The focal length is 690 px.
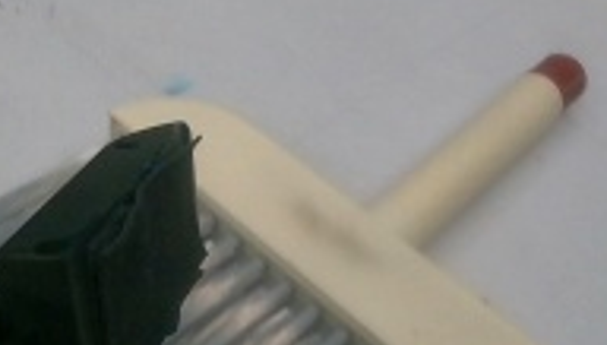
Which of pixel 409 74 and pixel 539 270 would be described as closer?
pixel 539 270

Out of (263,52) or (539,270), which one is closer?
(539,270)

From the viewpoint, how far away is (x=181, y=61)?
0.265m

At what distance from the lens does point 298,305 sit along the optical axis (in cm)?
17.7

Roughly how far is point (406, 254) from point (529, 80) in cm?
11.3

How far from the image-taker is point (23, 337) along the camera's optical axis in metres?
0.071

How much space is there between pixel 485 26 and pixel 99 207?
28.3 centimetres

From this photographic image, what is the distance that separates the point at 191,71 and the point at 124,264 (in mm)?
193

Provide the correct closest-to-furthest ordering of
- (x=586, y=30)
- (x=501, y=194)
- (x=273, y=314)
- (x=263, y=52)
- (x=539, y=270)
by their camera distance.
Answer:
1. (x=273, y=314)
2. (x=539, y=270)
3. (x=501, y=194)
4. (x=263, y=52)
5. (x=586, y=30)

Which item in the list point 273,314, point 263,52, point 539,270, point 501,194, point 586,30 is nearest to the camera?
point 273,314

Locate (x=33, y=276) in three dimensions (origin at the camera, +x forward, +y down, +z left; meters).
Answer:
(0.069, 0.010, 0.025)

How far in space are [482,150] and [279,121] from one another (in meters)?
0.073

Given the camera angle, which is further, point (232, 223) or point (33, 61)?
point (33, 61)

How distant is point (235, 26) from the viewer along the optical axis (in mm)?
287

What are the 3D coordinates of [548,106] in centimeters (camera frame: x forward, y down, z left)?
(25.7, -2.6, -9.5)

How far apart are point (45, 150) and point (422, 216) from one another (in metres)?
0.118

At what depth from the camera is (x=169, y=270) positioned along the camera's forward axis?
0.299 ft

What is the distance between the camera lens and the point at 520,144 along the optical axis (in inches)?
9.63

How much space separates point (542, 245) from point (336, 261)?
3.55 inches

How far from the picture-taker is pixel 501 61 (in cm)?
30.8

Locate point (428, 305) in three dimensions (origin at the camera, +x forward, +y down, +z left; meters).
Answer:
(0.175, 0.034, -0.032)

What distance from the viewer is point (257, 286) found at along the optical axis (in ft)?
0.589

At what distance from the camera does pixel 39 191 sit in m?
0.187
